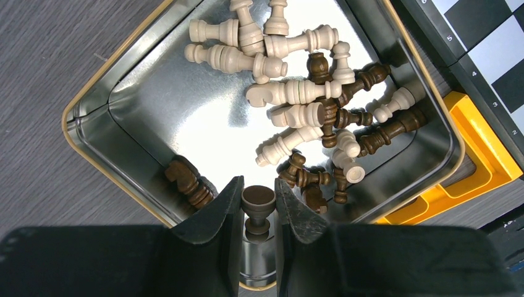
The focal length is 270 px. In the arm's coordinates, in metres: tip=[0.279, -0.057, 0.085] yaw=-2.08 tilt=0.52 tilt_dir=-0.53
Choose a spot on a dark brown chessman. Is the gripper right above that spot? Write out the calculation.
Dark brown chessman: at (257, 203)
Where the gripper would land: (256, 182)
Gap right in the image: about 0.002 m
Gap up in the image: about 0.007 m (as if seen from straight overhead; perspective puts the point's pixel below the landing spot)
Image right, in the arm's axes = (cos(yaw), sin(yaw)) = (cos(-2.08), sin(-2.08)) = (-0.487, -0.873)
Image up, in the arm's axes = (-sin(yaw), cos(yaw)) = (0.873, -0.487)
Move = gap right * image right + gap up * image up = 0.002 * (-0.487, -0.873) + 0.007 * (0.873, -0.487) = (0.005, -0.005) m
Goal = tip + move = (0.279, -0.057) + (0.005, -0.005) = (0.284, -0.062) m
Length of the move = sqrt(0.005^2 + (-0.005)^2) = 0.007 m
Lined up (within 0.02 m)? 0.007 < 0.02, so yes
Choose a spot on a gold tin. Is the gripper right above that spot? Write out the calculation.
Gold tin: at (105, 145)
Where the gripper would land: (256, 182)
Gap right in the image: about -0.100 m
Gap up in the image: about 0.009 m
Image right, in the arm's axes = (cos(yaw), sin(yaw)) = (cos(-2.08), sin(-2.08)) = (-0.487, -0.873)
Image up, in the arm's axes = (-sin(yaw), cos(yaw)) = (0.873, -0.487)
Move = gap right * image right + gap up * image up = -0.100 * (-0.487, -0.873) + 0.009 * (0.873, -0.487) = (0.057, 0.083) m
Goal = tip + move = (0.279, -0.057) + (0.057, 0.083) = (0.336, 0.026) m
Length of the move = sqrt(0.057^2 + 0.083^2) = 0.101 m
Lined up (within 0.02 m)? 0.101 >= 0.02, so no
